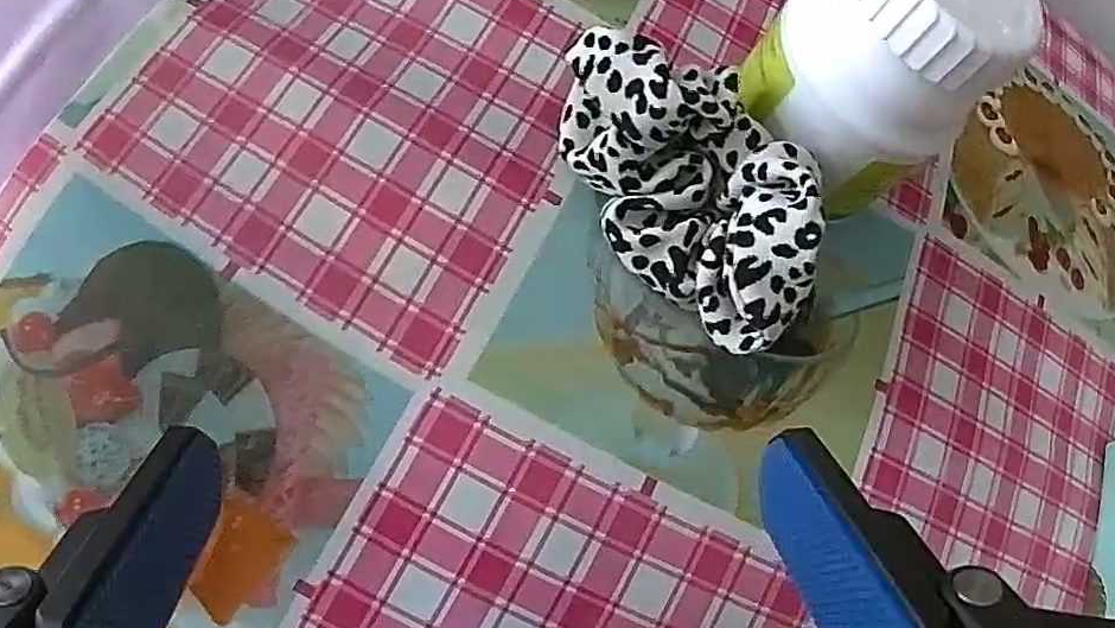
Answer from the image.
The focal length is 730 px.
- Once the photo is flipped top to bottom, which side of the frame holds the bottle at x=874, y=62, left or right?
- right
- Ignoring the half of the frame that the bottle at x=874, y=62 is missing from, which half remains to look at, right or left?
- right
